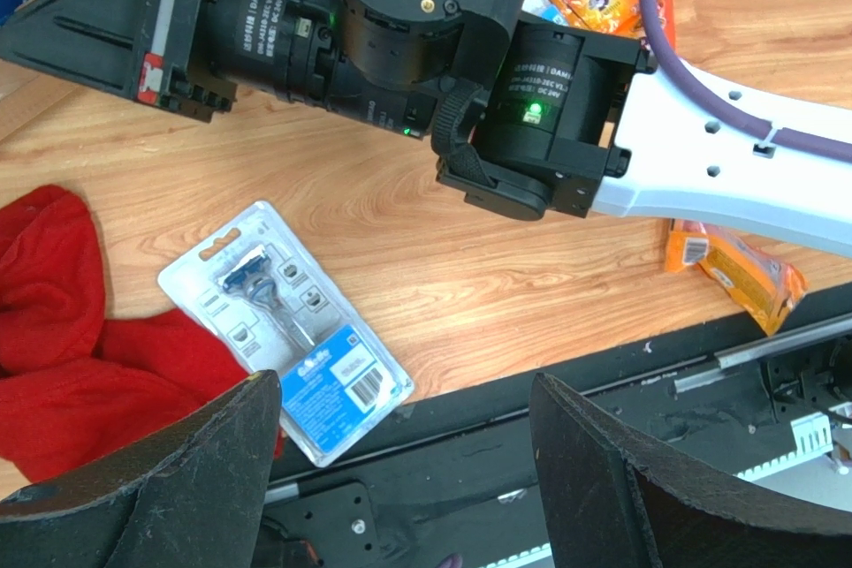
**Not the length, the width: how wide is the blister pack @ (248, 284)?**
Probably around 9.4 centimetres.

**Need to know how long the blister pack @ (248, 284) is before moving on.**
My estimate is 19.6 centimetres.

**How far is the red cloth @ (44, 381) to the blister pack @ (248, 284)?**
It's about 14.9 centimetres.

